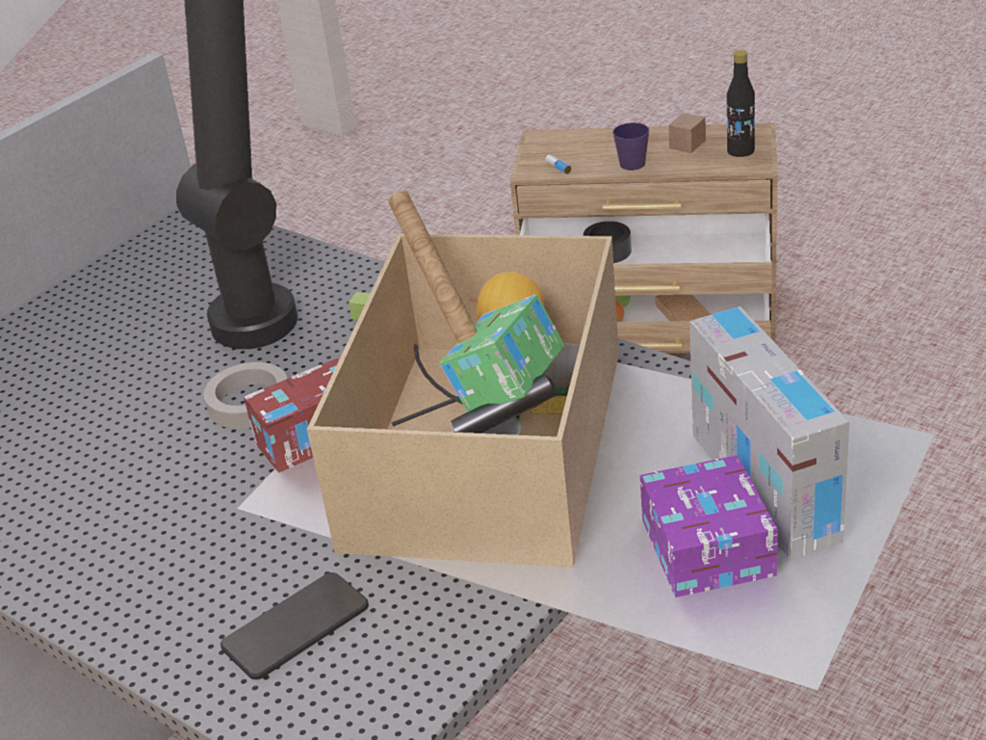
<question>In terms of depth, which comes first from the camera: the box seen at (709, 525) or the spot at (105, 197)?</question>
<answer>The box seen at (709, 525)</answer>
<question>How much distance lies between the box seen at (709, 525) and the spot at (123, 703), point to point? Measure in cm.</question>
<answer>138 centimetres</answer>
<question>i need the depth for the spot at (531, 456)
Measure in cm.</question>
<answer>144 centimetres</answer>
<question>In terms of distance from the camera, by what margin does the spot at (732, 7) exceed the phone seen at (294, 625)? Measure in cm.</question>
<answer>347 centimetres</answer>
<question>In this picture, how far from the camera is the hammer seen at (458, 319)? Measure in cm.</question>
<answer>156 centimetres</answer>
